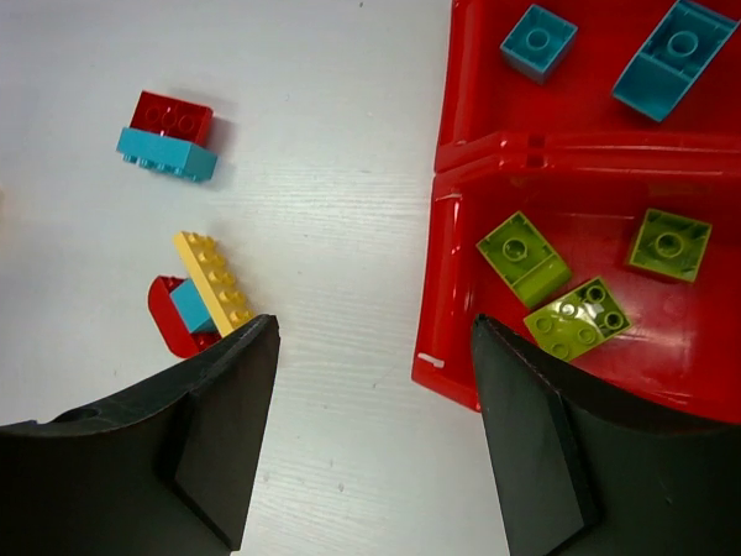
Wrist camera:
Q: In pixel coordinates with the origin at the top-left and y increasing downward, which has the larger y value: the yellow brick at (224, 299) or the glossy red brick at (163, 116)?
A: the yellow brick
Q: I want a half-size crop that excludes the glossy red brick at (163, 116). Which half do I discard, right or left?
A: left
